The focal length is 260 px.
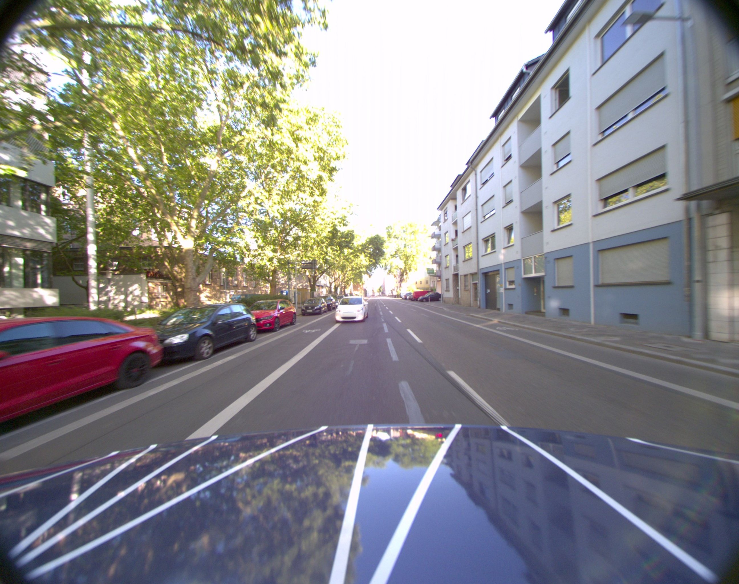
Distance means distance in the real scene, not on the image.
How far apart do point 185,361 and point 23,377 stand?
10.1 feet

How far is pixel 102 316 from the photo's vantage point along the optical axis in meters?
9.05

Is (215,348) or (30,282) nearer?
(215,348)

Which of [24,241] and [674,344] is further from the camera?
[24,241]

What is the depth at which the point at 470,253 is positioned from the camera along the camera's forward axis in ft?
88.4

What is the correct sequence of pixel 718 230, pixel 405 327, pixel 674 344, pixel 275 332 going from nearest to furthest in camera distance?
pixel 718 230 → pixel 674 344 → pixel 275 332 → pixel 405 327

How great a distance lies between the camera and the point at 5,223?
1504cm

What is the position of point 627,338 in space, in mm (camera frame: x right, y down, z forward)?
(8228, 1404, 8323)

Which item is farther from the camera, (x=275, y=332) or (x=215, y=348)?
(x=275, y=332)

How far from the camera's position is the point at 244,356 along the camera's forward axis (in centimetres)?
767

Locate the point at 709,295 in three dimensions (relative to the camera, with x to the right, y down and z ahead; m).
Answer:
(8.82, 0.02, 6.76)

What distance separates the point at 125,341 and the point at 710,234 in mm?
13753

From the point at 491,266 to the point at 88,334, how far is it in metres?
20.9

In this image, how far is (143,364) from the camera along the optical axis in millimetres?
5086

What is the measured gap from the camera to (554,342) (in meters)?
8.88

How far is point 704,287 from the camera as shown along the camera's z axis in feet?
22.7

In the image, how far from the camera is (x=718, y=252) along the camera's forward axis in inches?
259

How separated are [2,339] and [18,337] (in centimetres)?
15

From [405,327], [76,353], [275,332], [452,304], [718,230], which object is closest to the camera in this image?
[76,353]

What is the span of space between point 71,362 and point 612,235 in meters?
14.8

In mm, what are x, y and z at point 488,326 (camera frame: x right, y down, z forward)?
(5983, 1588, 13193)

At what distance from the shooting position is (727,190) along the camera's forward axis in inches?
222

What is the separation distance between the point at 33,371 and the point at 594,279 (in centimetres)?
1517
